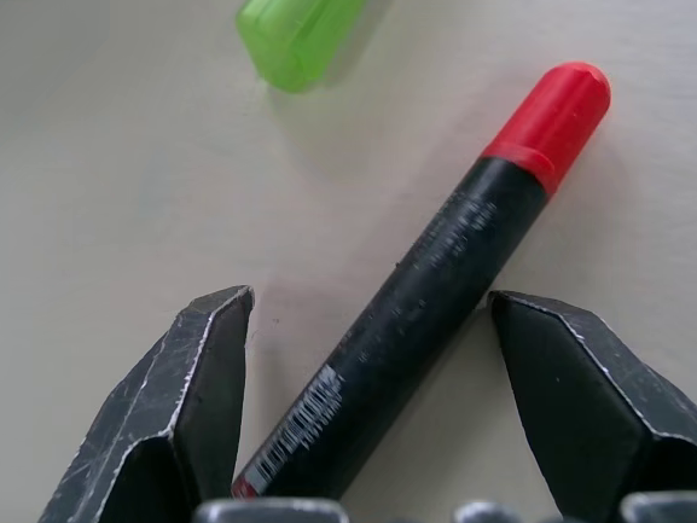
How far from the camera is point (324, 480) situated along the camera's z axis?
86mm

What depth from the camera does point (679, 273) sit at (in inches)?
3.89

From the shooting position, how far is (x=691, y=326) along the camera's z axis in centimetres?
9.6

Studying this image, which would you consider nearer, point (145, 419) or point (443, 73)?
point (145, 419)

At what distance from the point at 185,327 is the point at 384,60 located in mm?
86

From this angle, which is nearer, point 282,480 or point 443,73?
point 282,480

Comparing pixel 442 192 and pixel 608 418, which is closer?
pixel 608 418

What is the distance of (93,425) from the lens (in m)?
0.061

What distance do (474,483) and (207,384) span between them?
0.192 feet

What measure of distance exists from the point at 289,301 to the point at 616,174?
79mm

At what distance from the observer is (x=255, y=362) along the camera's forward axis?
0.108 meters

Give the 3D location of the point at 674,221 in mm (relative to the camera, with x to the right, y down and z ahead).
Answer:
(69, -8, 102)

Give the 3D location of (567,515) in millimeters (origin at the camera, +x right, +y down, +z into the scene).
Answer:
(33, 39, 74)

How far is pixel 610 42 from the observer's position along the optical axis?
0.114 metres

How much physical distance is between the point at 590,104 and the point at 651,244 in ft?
0.106

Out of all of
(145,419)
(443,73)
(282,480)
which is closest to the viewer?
(145,419)

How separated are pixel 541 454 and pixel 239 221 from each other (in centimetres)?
8.2

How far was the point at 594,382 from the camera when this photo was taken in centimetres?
6.8

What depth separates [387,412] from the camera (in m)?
0.089

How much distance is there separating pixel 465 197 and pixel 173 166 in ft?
0.253

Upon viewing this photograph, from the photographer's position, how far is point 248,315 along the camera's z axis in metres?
0.102

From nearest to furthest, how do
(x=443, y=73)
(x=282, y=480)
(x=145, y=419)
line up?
(x=145, y=419) < (x=282, y=480) < (x=443, y=73)

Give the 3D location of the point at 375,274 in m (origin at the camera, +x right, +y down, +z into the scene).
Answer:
(0.006, 0.003, 0.110)
